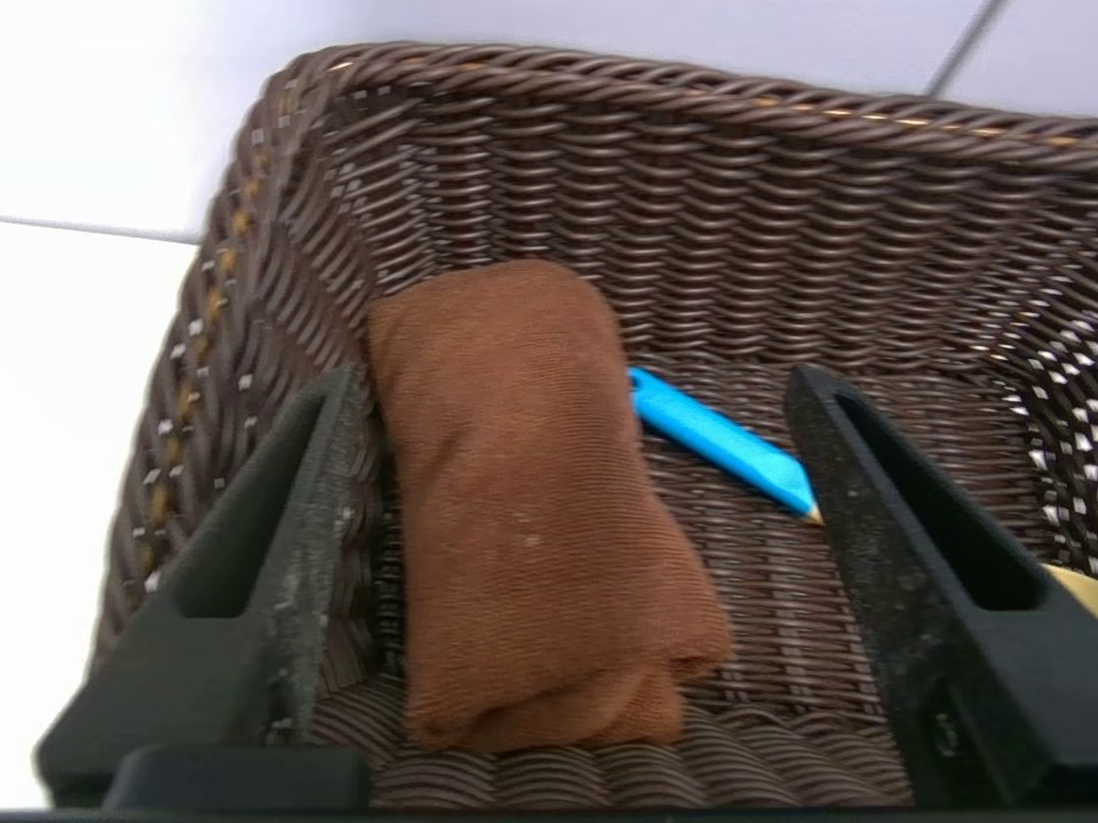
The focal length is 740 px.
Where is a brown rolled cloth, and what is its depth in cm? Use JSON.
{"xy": [526, 502], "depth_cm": 18.4}
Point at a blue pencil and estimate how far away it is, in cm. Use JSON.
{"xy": [719, 441], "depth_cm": 24.7}
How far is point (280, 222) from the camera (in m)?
0.184
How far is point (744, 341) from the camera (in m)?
0.273
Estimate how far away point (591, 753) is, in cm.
17.0
